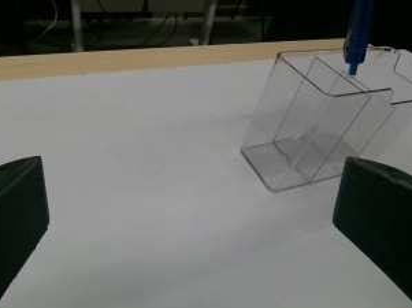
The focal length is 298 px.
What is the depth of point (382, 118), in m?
0.238
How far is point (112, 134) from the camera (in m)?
0.293
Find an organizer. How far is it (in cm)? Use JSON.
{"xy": [326, 123], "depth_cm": 21.5}
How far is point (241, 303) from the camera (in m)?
0.195
